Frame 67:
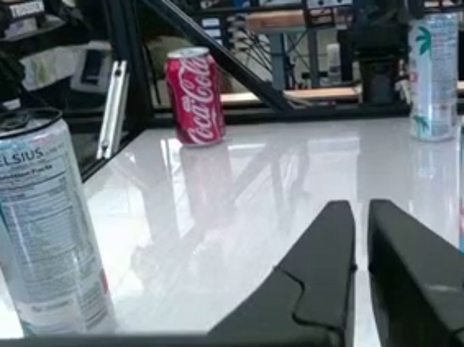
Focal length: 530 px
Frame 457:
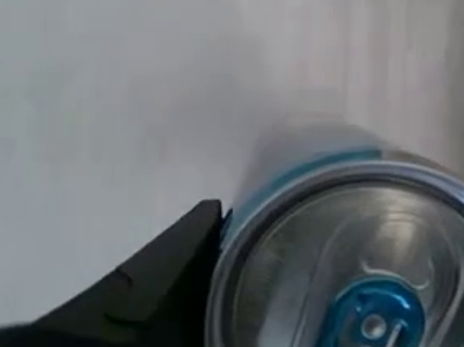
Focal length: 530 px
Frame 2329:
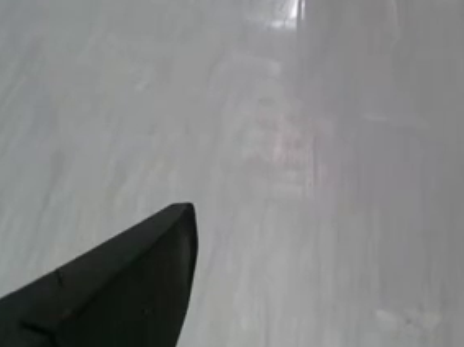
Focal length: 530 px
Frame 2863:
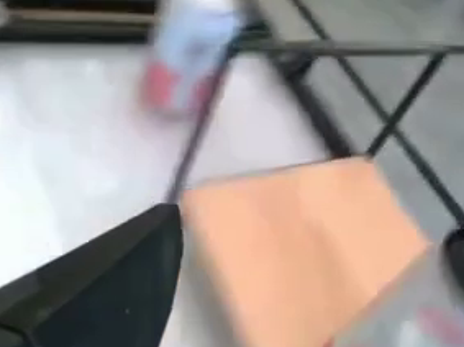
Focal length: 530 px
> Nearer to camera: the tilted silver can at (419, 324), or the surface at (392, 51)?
The tilted silver can at (419, 324).
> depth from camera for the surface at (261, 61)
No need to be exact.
62 centimetres.
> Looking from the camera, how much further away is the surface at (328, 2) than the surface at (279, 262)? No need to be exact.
215 centimetres.
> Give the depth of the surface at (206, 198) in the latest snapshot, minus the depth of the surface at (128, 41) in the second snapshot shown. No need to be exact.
16 centimetres.
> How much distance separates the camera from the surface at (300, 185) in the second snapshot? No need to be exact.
8 centimetres.
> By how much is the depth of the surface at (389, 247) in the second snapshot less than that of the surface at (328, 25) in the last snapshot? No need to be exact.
230 centimetres.
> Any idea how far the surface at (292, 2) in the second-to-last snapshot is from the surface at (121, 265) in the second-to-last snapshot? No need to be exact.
26 centimetres.
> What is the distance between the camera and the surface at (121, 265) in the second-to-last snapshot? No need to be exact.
8 centimetres.
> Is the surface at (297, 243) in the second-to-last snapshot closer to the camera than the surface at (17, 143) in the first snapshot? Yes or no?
Yes.
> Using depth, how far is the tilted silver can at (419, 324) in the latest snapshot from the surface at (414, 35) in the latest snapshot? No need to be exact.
267 centimetres.
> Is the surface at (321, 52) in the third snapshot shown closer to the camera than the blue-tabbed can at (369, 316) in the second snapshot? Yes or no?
No.
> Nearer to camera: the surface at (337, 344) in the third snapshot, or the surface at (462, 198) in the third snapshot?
The surface at (337, 344) in the third snapshot.
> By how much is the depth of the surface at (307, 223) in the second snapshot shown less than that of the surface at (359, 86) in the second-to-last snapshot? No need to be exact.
20 centimetres.
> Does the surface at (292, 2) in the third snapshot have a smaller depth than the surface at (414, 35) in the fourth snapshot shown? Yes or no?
Yes.
